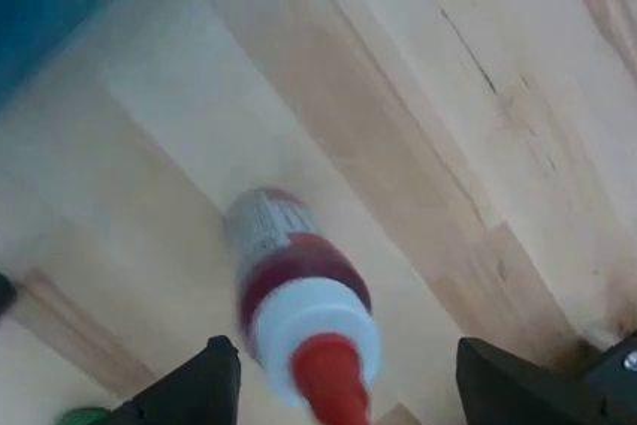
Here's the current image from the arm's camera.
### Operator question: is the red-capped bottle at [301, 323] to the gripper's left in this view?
Yes.

